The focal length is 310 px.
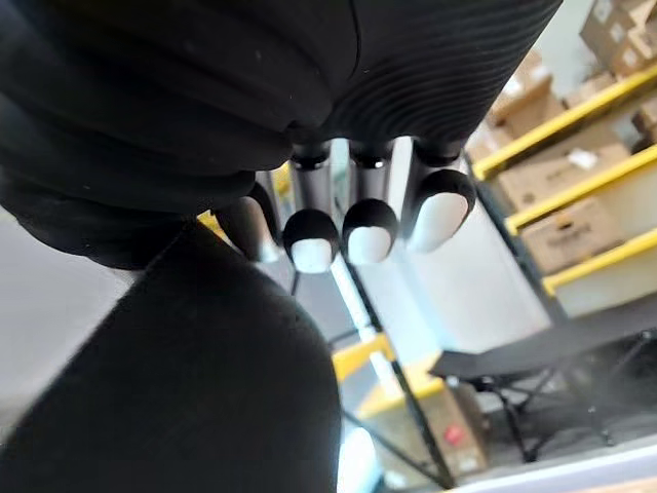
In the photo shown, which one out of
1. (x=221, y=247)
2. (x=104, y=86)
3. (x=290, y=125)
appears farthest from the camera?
(x=221, y=247)

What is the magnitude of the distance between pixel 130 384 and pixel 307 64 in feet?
0.230

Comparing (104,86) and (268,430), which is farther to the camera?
(268,430)

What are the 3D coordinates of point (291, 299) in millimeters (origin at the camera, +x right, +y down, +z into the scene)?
(-10, 14, 110)

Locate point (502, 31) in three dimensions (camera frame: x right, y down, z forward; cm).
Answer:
(3.6, -4.5, 6.1)

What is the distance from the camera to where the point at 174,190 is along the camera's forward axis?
0.061 metres

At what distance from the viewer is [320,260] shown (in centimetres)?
12.8

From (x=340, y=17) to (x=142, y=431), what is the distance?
0.082 meters

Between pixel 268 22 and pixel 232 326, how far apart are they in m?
0.068

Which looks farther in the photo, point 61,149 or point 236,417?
point 236,417

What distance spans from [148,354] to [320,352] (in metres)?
0.054

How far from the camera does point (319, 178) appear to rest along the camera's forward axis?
12.3cm

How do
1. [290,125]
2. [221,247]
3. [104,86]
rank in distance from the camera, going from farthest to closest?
[221,247]
[290,125]
[104,86]

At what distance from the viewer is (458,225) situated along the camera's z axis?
4.53 inches

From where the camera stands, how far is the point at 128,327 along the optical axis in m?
0.068

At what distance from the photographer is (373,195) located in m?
0.128

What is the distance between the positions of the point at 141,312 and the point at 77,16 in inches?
2.16

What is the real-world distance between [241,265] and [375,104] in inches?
2.39

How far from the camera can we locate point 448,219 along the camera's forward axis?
0.112m

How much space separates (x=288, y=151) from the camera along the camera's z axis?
0.238ft

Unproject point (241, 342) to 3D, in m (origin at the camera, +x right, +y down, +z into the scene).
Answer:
(-0.021, 0.022, 0.084)

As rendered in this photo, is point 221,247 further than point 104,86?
Yes

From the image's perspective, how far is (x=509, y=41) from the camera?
6.3 centimetres
